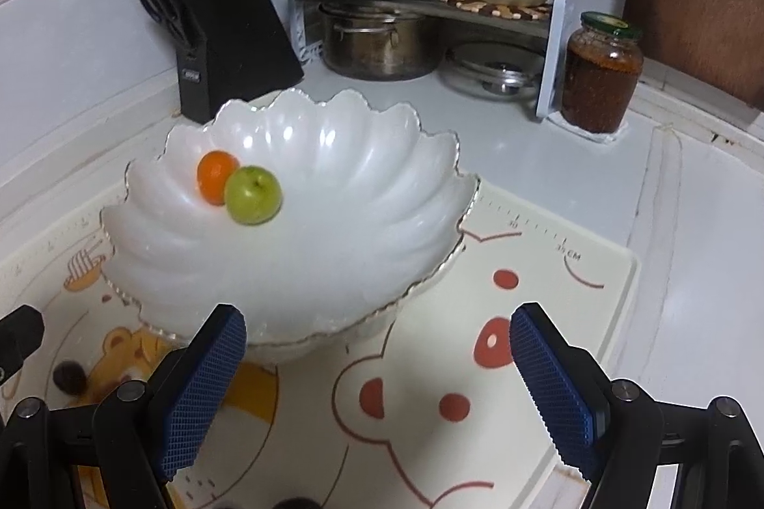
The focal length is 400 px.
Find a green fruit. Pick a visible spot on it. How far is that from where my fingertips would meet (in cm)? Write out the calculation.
Where the fingertips would meet: at (380, 309), depth ≈ 12.9 cm
Green fruit: at (253, 192), depth ≈ 31.0 cm
Forward = object depth - fingertip depth = 31.0 - 12.9 = 18.1 cm
Right of the fingertips ≈ -9.9 cm
Down from the fingertips ≈ -4.1 cm
Total distance = √(forward² + right² + down²) = √(18.1² + (-9.9)² + (-4.1)²) = 21.0 cm
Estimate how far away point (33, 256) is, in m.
0.309
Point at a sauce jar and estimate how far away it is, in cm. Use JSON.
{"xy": [604, 57], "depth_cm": 40.0}
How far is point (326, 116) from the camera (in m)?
0.392
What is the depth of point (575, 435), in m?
0.065
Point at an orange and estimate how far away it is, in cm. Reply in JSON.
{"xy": [217, 166], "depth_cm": 33.3}
